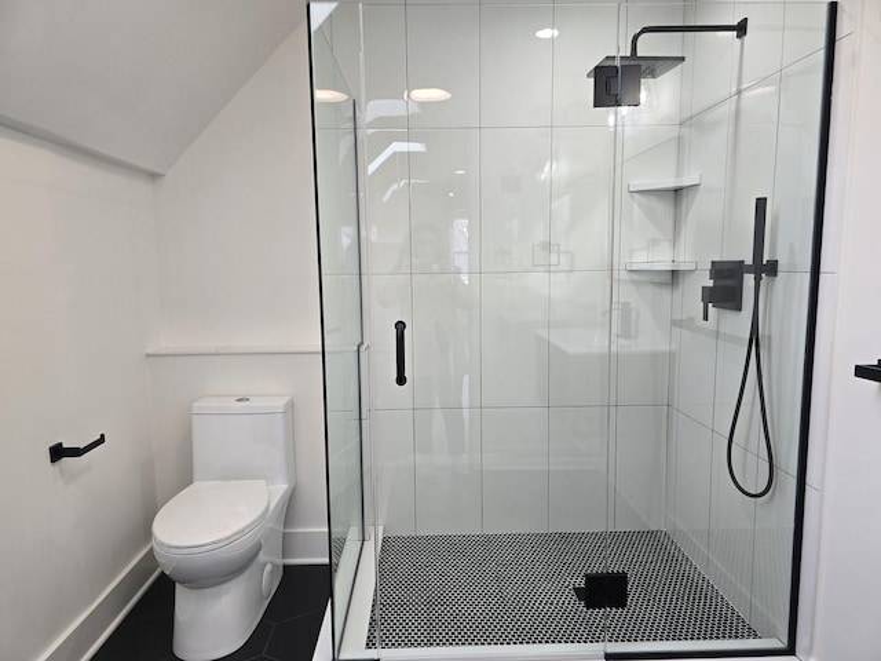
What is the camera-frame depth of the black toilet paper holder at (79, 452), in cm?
192.9
